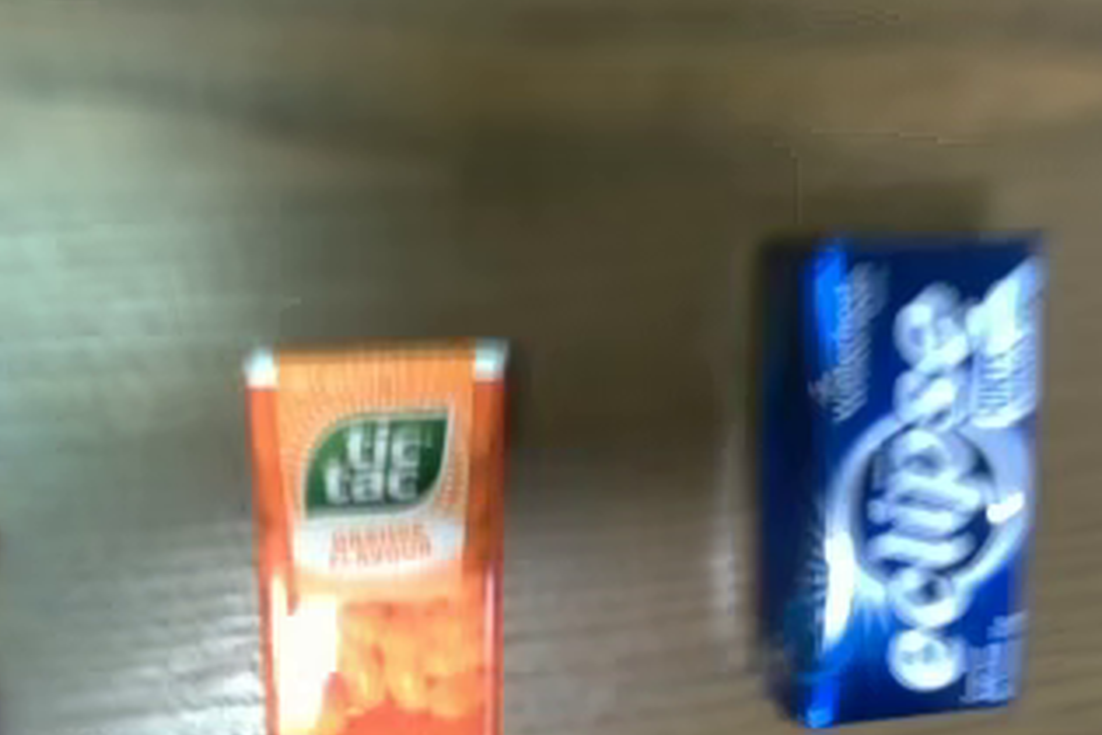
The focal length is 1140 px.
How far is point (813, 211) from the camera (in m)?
0.188
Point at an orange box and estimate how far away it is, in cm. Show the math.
Location: (376, 554)
Edge pixels: (258, 557), (503, 544)
Size in pixels = √((503 - 258)² + (557 - 544)²) = 245 px
Real size ≈ 3.6 cm
Distance from the camera = focal length · real size / size in pixels = 1140 · 3.6 / 245 = 16.8 cm
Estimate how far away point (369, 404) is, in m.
0.161
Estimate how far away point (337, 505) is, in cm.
16.3
